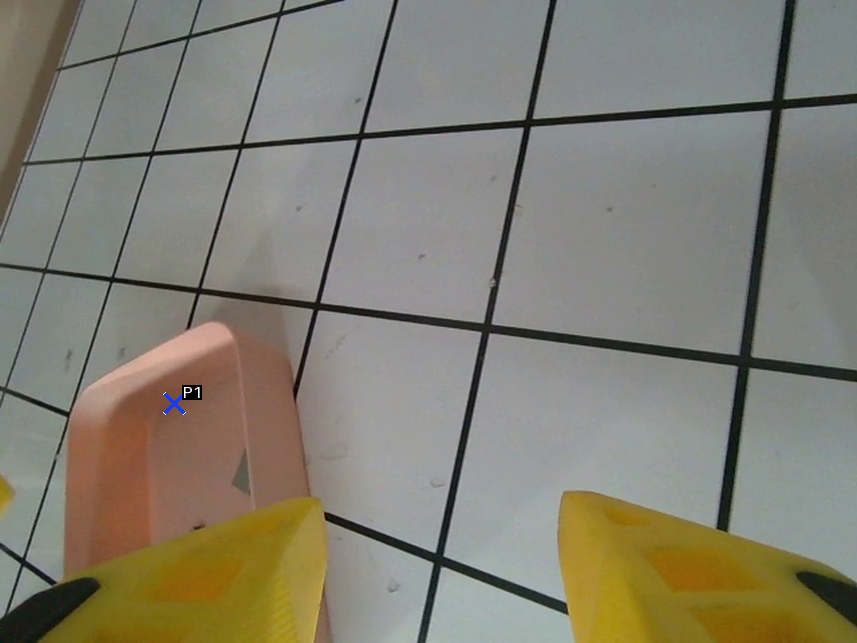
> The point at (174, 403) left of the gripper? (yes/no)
yes
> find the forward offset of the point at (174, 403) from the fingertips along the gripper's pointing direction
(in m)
0.194
